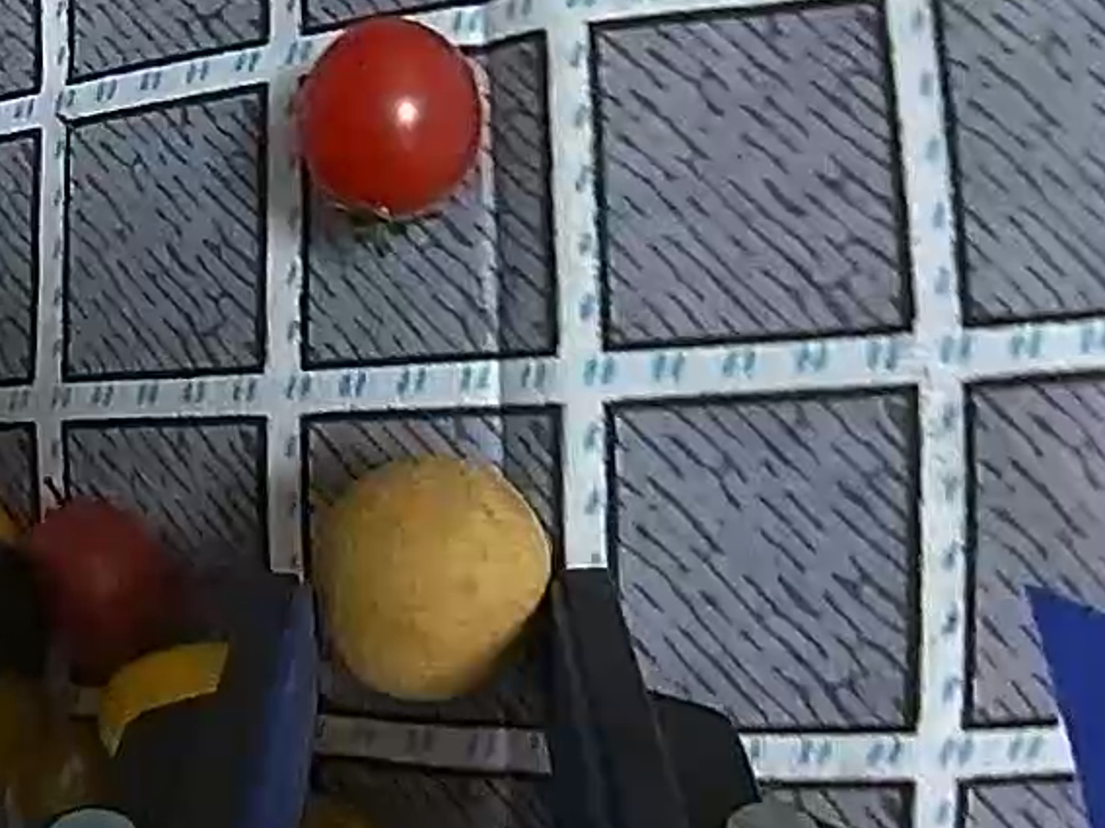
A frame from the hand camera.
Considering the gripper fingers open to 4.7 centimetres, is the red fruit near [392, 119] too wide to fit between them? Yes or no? no
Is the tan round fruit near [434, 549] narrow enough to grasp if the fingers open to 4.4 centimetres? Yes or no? yes
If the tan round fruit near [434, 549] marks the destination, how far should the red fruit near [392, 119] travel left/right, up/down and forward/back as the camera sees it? 0.4 centimetres right, 4.4 centimetres down, 1.2 centimetres back
